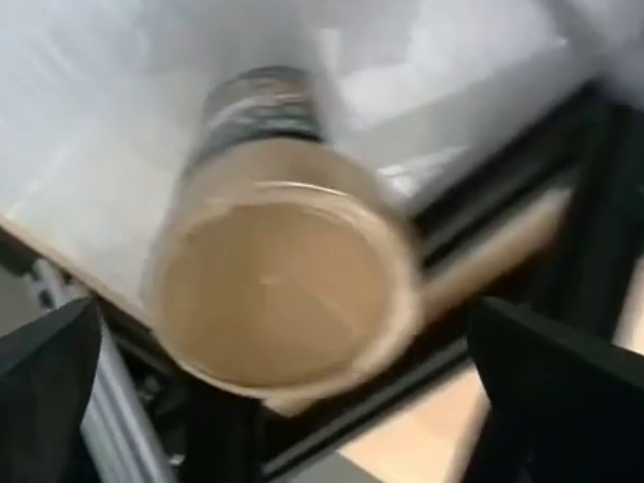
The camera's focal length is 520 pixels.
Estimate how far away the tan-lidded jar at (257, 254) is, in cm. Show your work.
Real size ≈ 5.9 cm
Endpoints: (153, 324), (374, 178)
Size in pixels = √((374 - 153)² + (324 - 178)²) = 265 px
Distance = focal length × real size / size in pixels = 520 × 5.9 / 265 = 11.6 cm
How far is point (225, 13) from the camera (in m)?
0.190
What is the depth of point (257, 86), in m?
0.169
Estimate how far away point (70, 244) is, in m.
0.250
